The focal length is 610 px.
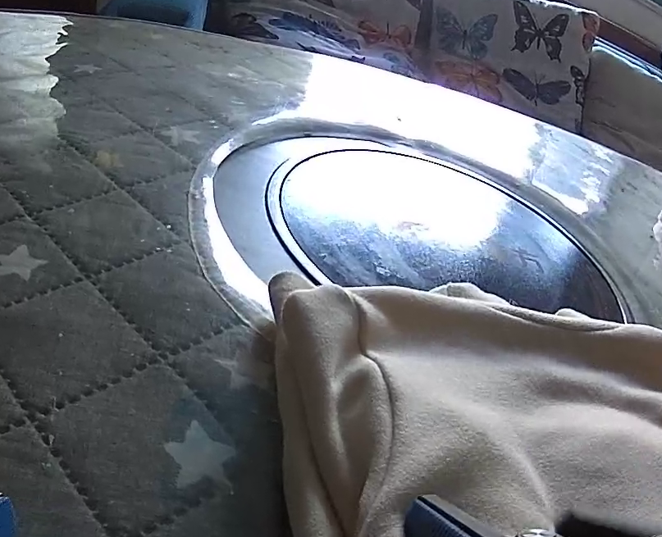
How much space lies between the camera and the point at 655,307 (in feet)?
1.253

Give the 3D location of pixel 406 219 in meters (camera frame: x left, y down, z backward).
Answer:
(-0.046, -0.030, -0.366)

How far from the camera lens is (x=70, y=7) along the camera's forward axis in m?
1.873

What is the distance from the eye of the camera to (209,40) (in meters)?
0.578

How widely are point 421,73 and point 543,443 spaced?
5.792 feet

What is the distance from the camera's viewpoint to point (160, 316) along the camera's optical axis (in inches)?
9.12

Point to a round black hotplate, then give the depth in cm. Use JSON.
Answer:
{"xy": [437, 233], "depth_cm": 36.4}

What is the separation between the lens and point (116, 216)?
0.921 ft

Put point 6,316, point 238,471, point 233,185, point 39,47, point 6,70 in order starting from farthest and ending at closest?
point 39,47
point 6,70
point 233,185
point 6,316
point 238,471

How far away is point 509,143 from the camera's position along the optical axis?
56.4cm

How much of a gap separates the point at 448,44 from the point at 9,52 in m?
1.637

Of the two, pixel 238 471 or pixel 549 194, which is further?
pixel 549 194

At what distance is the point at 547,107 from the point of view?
6.376 feet

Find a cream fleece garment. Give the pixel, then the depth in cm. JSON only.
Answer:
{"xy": [519, 424], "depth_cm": 20.8}

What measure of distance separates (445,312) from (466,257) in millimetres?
112

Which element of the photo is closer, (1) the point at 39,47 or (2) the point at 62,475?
(2) the point at 62,475

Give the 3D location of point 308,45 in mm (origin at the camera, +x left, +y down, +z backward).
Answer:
(43, -612, -1599)

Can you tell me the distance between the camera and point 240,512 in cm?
17.1

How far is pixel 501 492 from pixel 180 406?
0.109 metres

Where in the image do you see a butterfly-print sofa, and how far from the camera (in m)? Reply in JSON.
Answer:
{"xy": [413, 12], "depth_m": 1.797}
